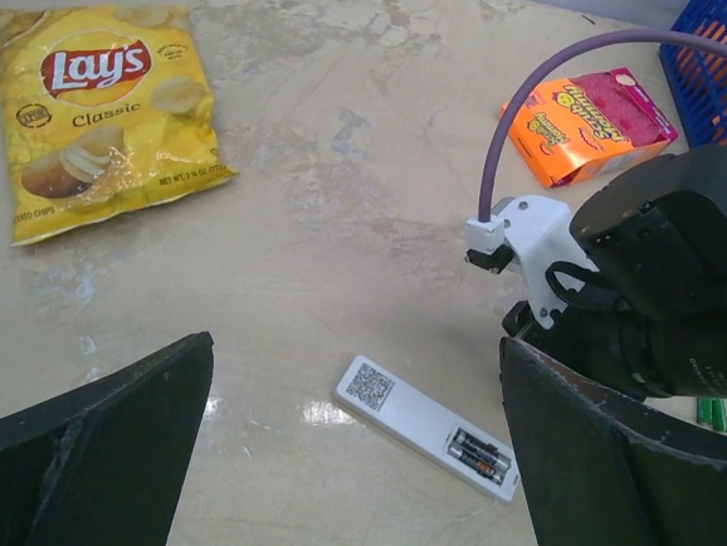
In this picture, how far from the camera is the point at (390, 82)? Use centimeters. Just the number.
51.6
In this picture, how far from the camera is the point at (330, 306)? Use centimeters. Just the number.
40.1
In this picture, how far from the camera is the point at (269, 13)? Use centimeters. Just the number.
52.5
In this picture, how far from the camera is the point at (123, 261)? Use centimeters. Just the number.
38.6
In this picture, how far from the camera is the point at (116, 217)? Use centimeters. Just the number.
39.9
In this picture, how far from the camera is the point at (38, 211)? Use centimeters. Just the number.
36.3
